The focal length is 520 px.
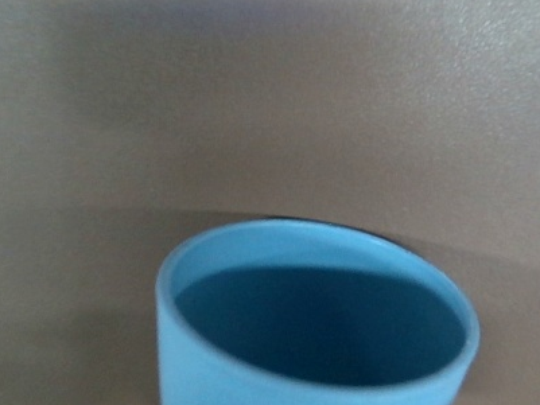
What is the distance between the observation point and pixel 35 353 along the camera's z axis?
18.1cm

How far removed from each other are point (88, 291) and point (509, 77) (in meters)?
0.143

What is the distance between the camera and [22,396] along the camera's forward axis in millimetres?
187

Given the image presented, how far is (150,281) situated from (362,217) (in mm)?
71

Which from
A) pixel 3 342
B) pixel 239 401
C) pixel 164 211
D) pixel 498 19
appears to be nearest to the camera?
pixel 239 401

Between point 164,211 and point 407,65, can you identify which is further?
point 164,211

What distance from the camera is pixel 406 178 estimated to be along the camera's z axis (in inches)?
5.90

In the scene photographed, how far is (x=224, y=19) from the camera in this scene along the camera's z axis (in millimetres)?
144

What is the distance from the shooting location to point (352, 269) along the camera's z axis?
0.157m

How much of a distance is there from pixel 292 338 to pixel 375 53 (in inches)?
3.55

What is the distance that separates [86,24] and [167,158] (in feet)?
0.133

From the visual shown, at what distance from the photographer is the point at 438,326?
146 mm

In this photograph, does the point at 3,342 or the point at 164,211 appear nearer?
the point at 164,211

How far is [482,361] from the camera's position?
164 millimetres

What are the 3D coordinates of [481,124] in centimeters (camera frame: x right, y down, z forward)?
(5.9, -2.2, 14.3)

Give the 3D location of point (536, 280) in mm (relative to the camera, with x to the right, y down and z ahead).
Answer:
(83, 24, 153)

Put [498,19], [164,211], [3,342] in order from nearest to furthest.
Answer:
[498,19] < [164,211] < [3,342]

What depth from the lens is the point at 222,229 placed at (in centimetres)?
15.5

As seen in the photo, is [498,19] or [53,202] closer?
[498,19]

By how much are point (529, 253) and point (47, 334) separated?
0.159 m

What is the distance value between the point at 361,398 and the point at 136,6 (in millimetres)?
115

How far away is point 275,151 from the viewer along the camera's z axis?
15.2 cm

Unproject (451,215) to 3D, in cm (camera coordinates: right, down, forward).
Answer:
(5.4, 0.4, 15.1)
